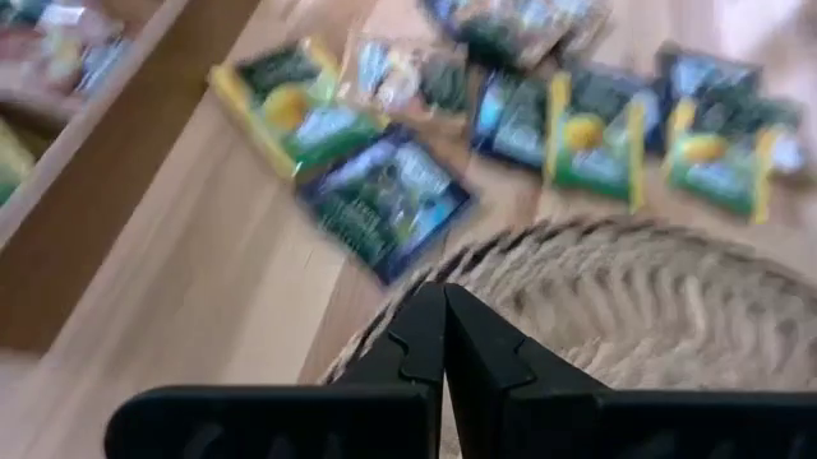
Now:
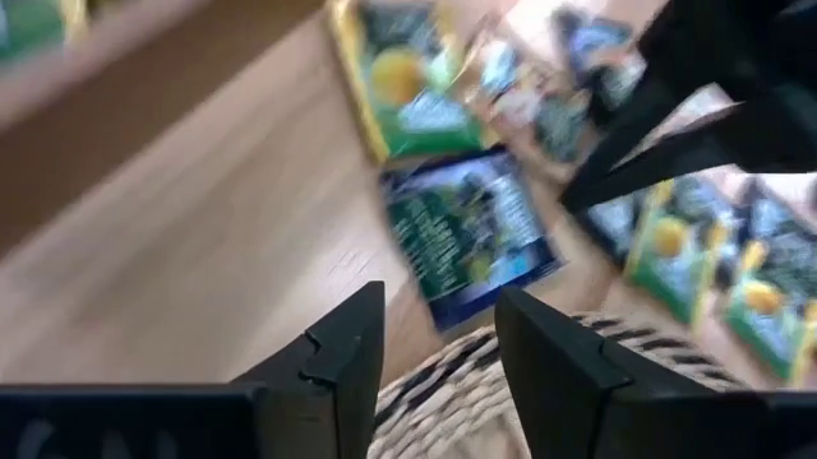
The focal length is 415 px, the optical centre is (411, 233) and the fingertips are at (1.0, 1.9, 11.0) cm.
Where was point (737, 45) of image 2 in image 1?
out of view
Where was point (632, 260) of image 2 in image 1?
[548, 166]
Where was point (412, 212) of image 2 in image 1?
[331, 205]
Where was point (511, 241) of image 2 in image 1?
[425, 195]
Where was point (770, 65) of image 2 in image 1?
out of view
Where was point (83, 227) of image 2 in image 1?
[91, 311]
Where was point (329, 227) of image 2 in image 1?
[270, 245]
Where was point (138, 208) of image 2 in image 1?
[125, 283]
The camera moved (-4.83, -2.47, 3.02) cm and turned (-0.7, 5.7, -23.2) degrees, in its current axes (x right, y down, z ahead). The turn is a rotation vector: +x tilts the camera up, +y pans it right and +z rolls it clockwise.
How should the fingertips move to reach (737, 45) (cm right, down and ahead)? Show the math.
Same point in image 1: out of view, so can't triangulate
Depth ≈ 12.7 cm
Right of the camera ≈ 10.1 cm
Down from the camera ≈ -5.9 cm
Offset = (right, down, depth) - fingertips = (10.1, -5.9, 12.7) - (1.0, 1.9, 11.0) = (9.1, -7.8, 1.7) cm
Would the fingertips close on that exact spot? no
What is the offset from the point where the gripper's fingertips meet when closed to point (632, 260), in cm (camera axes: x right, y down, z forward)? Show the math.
Same point in image 1: (548, 166)
Lens distortion: small
Corrected for the turn = (548, 166) rotated by (0.7, -5.7, 23.2) degrees = (520, 213)
Shift in x = 520 - 632 = -112 px
Pixels from centre = 520 - 411 = 109 px
Depth = (focal length * move right - pixels from centre * move ahead) / shift = (415 * (-4.83) - 109 * 3.02) / (-112) = (-2004.45 - 329.18) / (-112) = -2333.63 / (-112) = 20.8 cm
Right of the camera = (x - centre x) * depth / focal length = (632 - 411) * 20.8 / 415 = 11.1 cm
Down from the camera = (y - centre y) * depth / focal length = (260 - 233) * 20.8 / 415 = 1.4 cm
Offset = (right, down, depth) - fingertips = (11.1, 1.4, 20.8) - (1.0, 1.9, 11.0) = (10.1, -0.5, 9.8) cm
Would the fingertips close on that exact spot? no
